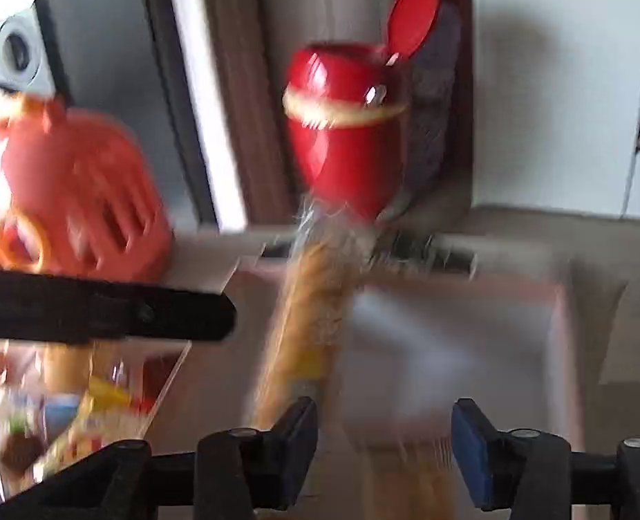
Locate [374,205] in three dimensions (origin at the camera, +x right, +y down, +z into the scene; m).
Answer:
(0.120, -0.120, 1.132)

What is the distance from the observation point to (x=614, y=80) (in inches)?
43.26

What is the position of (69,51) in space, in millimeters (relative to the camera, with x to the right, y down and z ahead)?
(-620, -506, 1078)

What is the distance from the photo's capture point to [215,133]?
3.653ft

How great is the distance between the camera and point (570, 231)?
1.309 m

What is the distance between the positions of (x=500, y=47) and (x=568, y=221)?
53.1cm

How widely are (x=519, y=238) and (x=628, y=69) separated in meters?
0.551

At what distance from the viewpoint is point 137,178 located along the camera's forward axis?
39.5 centimetres

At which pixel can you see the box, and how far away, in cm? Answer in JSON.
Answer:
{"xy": [562, 346], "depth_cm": 23.8}

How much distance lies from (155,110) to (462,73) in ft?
2.817

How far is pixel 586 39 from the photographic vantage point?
1.070 meters

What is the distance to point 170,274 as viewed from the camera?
0.426m

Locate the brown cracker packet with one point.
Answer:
(410,498)

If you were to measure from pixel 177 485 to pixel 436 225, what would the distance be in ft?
4.530

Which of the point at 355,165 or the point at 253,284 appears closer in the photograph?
the point at 253,284

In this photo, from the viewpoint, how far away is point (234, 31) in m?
1.055

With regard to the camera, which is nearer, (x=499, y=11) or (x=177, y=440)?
(x=177, y=440)

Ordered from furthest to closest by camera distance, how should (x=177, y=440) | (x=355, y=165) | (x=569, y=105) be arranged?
(x=569, y=105), (x=355, y=165), (x=177, y=440)

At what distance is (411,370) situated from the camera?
30.8 centimetres
